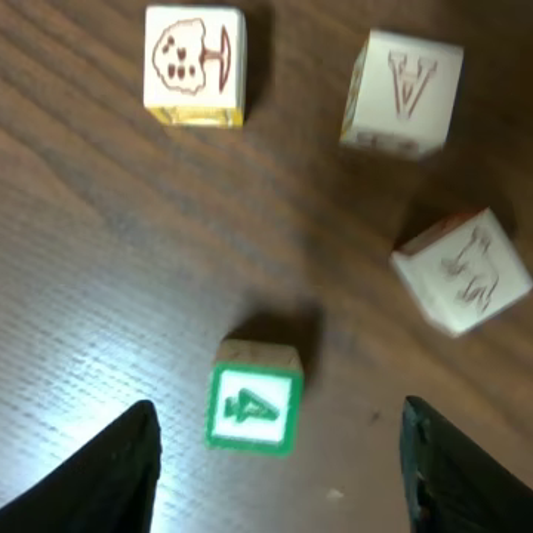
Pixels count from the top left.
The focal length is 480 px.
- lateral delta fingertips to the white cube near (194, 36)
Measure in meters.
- Left: 0.024 m.
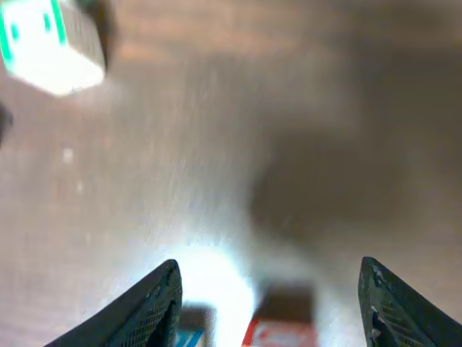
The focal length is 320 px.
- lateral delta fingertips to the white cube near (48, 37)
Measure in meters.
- Left: 0.095 m.
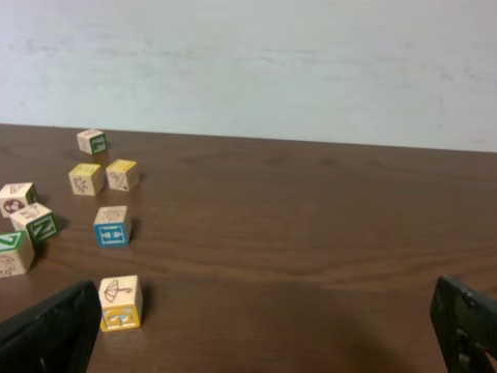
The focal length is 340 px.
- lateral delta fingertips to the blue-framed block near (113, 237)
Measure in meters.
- Left: 0.153 m.
